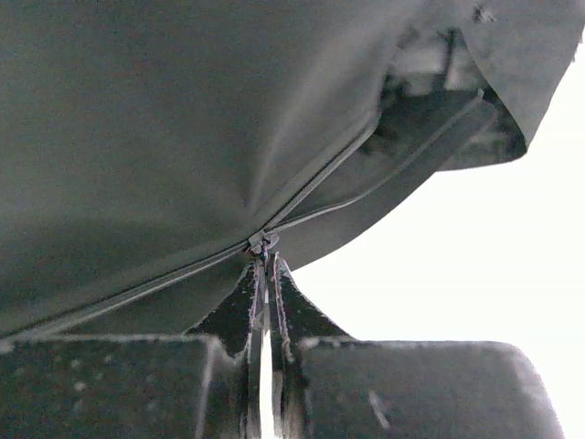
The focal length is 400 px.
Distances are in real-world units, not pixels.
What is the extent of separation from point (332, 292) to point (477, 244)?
0.180m

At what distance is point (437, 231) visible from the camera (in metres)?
0.491

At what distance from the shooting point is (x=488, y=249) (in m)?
0.470

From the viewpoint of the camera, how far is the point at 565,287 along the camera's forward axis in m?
0.437

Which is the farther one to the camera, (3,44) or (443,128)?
(443,128)

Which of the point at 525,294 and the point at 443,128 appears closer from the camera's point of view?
the point at 443,128

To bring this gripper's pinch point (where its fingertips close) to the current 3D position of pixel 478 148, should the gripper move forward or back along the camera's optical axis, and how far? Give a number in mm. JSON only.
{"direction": "forward", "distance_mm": 179}

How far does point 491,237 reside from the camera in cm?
47.3

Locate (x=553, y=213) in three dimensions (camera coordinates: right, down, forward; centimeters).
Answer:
(29.6, -0.7, 46.1)

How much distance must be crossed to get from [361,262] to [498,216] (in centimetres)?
16.9

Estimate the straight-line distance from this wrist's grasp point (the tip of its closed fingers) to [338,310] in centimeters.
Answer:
36.0

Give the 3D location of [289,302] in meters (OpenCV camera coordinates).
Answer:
(-0.001, 0.021, 0.099)

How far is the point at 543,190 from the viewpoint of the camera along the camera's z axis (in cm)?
47.1

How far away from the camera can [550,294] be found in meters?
0.439

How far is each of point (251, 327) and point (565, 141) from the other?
527mm

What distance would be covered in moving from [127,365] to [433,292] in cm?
48.1

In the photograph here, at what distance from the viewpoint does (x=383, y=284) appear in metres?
0.490

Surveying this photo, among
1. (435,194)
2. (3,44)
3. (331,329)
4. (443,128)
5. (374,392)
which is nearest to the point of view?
(374,392)

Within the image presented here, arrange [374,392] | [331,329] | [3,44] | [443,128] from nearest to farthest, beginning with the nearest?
[374,392] < [331,329] < [3,44] < [443,128]

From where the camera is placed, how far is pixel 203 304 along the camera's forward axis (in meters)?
0.186

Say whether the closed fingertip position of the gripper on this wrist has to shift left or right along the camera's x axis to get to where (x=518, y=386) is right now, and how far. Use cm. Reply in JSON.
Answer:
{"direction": "right", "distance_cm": 2.8}

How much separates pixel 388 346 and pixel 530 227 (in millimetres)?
503

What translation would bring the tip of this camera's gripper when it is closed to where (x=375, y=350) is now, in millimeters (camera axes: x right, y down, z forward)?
(16, -6, -115)

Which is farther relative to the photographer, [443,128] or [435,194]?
[435,194]

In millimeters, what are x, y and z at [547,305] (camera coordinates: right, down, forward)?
(274, 92, 437)

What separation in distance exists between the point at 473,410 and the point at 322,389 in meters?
0.012

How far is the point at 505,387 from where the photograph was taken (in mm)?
33
